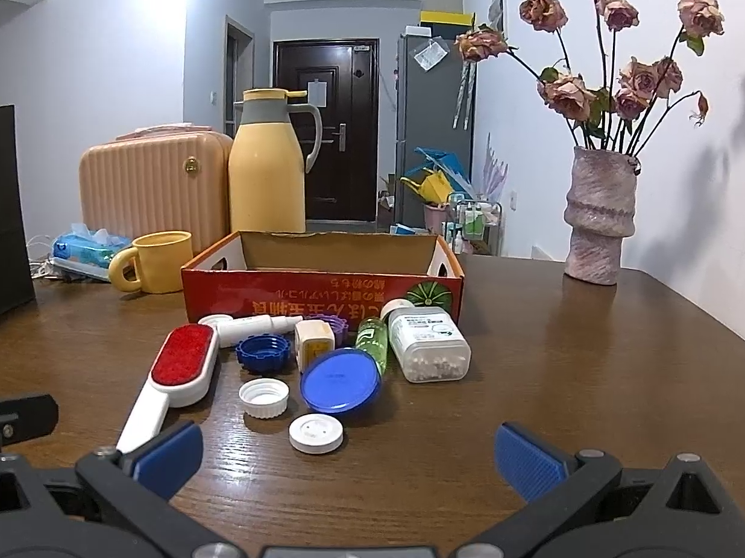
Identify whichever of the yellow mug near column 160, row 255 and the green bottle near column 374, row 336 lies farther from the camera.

Between the yellow mug near column 160, row 255 and the green bottle near column 374, row 336, the more distant from the lens is the yellow mug.

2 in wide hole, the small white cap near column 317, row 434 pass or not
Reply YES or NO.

YES

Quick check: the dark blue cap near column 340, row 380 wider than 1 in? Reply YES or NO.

YES

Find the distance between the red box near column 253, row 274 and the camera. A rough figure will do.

Seen from the camera, the red box near column 253, row 274 lies at a depth of 49 cm.

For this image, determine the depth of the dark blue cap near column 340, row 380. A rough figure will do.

The z-distance from the camera to the dark blue cap near column 340, row 380 is 36 cm.

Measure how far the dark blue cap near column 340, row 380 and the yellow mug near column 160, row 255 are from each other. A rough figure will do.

The Euclidean distance from the dark blue cap near column 340, row 380 to the yellow mug near column 160, row 255 measures 39 cm.

